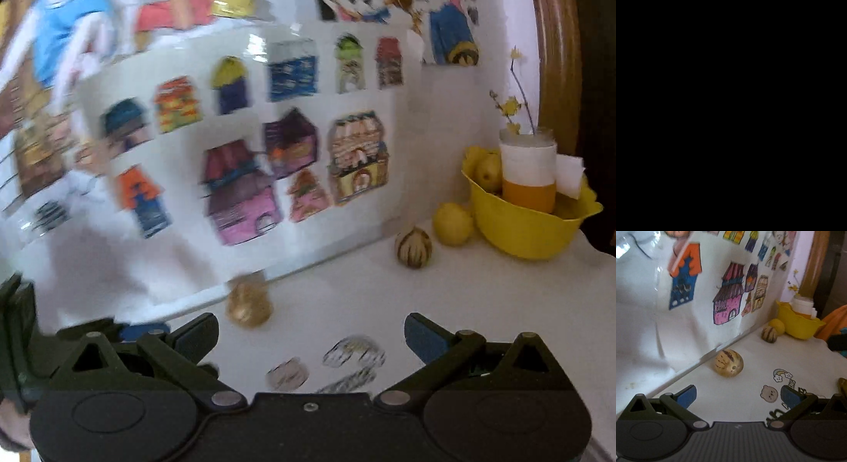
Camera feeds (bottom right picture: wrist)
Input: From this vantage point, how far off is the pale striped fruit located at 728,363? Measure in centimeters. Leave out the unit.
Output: 21.1
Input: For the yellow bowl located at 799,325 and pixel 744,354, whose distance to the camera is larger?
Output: yellow bowl located at 799,325
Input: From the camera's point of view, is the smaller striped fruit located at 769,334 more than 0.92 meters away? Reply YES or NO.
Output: NO
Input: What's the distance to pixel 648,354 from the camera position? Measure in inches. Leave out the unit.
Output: 5.4
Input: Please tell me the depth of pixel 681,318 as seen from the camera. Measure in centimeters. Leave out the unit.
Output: 15.6
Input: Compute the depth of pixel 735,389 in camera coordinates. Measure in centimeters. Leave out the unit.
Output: 21.3
